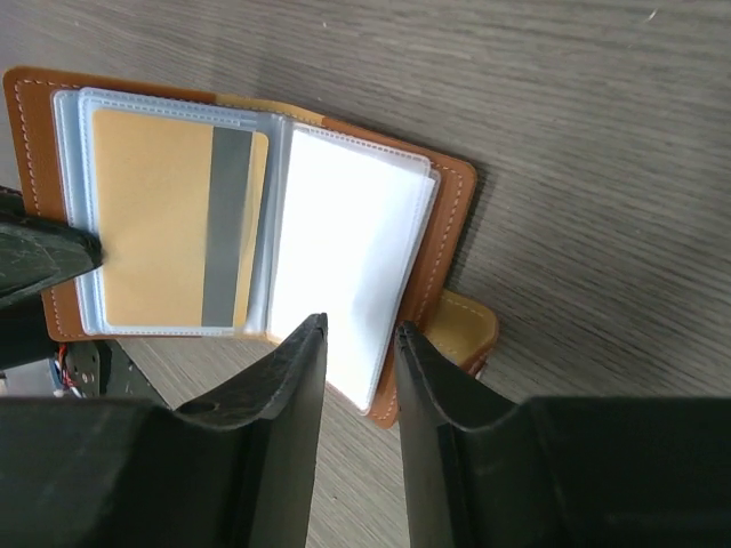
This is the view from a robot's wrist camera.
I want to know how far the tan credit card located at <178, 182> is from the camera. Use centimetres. 15.3 centimetres
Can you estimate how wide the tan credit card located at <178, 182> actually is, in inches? 2.1 inches
